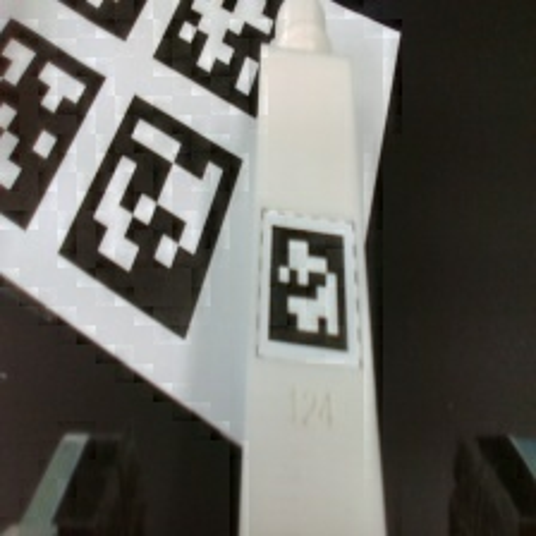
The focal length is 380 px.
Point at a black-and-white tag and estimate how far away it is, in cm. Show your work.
Position in the image: (149, 221)
Endpoints: (92, 184), (215, 243)
Size in the image = √((215 - 92)² + (243 - 184)²) = 136 px
Real size ≈ 4.7 cm
Distance from the camera = focal length × real size / size in the image = 380 × 4.7 / 136 = 13.1 cm
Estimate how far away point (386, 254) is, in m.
0.139
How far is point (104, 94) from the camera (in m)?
0.154
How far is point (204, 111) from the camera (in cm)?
15.4
